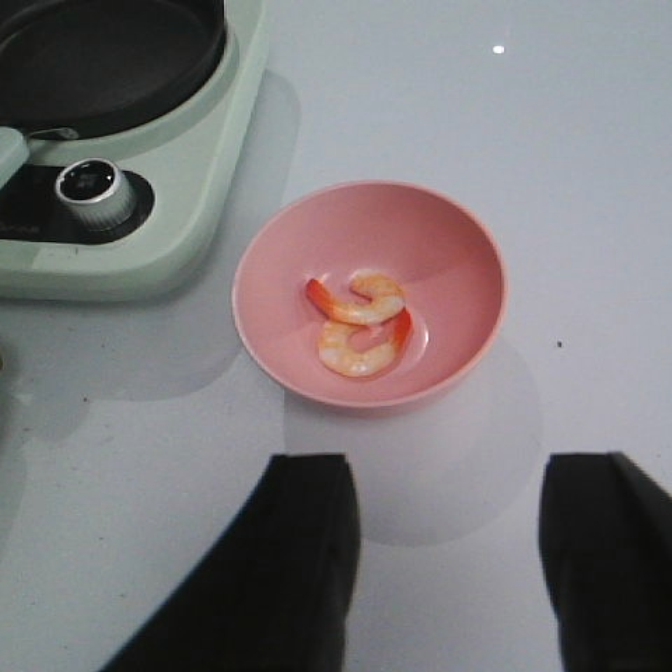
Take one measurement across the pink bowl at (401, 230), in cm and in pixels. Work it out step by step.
Real size ≈ 13.2 cm
Edge pixels: (246, 253), (494, 335)
Apparent size = √((494 - 246)² + (335 - 253)²) = 261 px
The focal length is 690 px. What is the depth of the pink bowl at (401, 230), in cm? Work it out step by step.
Distance from the camera = focal length · real size / apparent size = 690 · 13.2 / 261 = 34.9 cm
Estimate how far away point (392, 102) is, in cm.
49.7
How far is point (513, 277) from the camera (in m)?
0.413
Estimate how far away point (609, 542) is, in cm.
9.0
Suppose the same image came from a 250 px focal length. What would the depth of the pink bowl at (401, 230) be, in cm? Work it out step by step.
Distance from the camera = focal length · real size / apparent size = 250 · 13.2 / 261 = 12.6 cm
